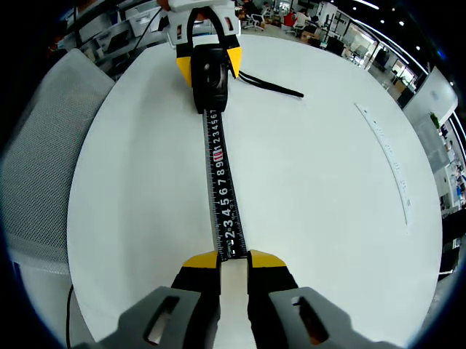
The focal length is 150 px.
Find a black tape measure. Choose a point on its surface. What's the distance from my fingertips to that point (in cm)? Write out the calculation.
Where the fingertips would meet: pixel (239, 250), depth ≈ 12.5 cm
Black tape measure: pixel (223, 206), depth ≈ 13.7 cm
Forward = object depth − fingertip depth = 13.7 − 12.5 = 1.2 cm
Right of the fingertips ≈ -1.4 cm
Down from the fingertips ≈ -3.8 cm
Total distance = √(forward² + right² + down²) = √(1.2² + (-1.4)² + (-3.8)²) = 4.2 cm
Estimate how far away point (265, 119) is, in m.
0.191
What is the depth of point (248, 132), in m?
0.180
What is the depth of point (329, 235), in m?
0.136
